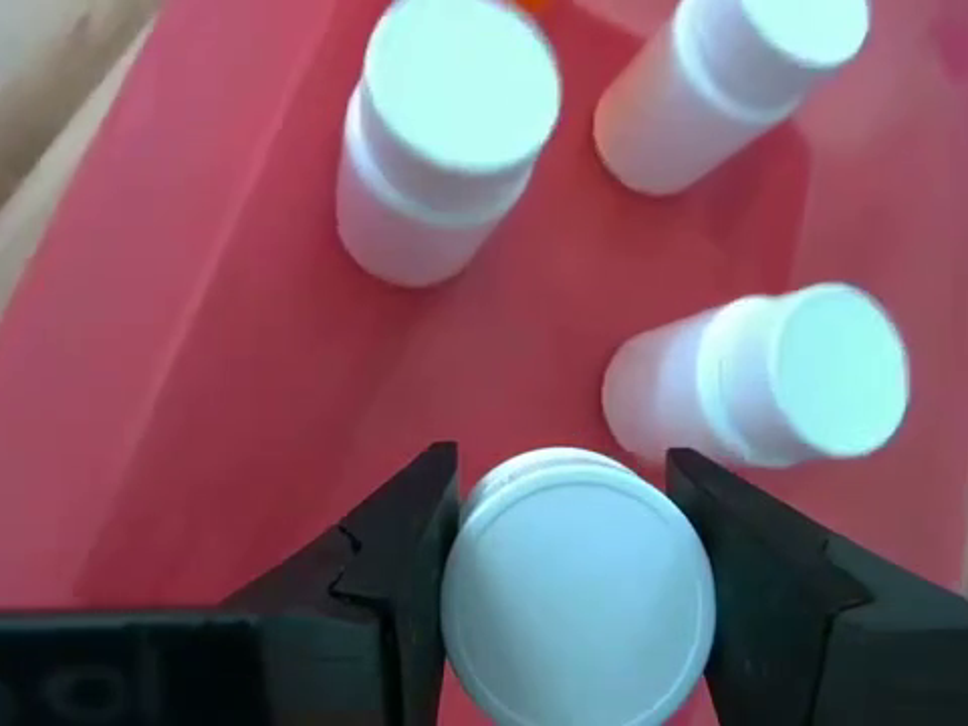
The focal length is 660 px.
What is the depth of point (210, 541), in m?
0.158
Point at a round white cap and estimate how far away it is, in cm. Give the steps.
Location: (775, 43)
Edge pixels: (700, 55), (854, 55)
Apparent size = 854 - 700 = 154 px
Actual size ≈ 3.3 cm
Depth = focal length × actual size / apparent size = 660 × 3.3 / 154 = 14.1 cm
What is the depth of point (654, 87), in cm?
17.0
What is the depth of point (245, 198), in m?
0.172
